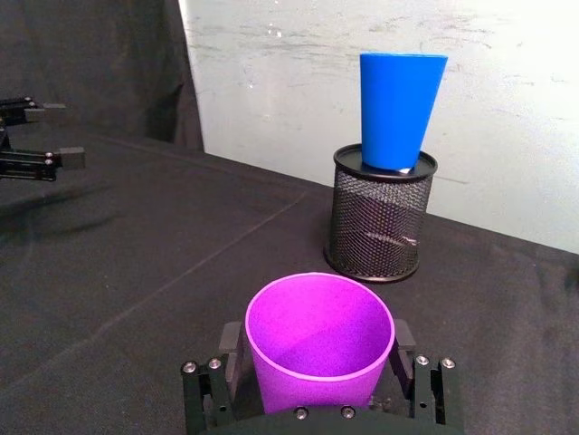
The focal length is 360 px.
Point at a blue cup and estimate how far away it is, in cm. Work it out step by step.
Location: (401, 83)
Endpoints: (399, 170), (404, 54)
Size in pixels = √((404 − 399)² + (170 − 54)²) = 116 px
Actual size ≈ 8.5 cm
Distance = focal length × actual size / size in pixels = 360 × 8.5 / 116 = 26.4 cm
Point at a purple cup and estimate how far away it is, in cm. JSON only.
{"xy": [320, 331], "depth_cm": 19.4}
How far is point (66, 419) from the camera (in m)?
0.195
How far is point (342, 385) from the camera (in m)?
0.121
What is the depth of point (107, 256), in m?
0.336
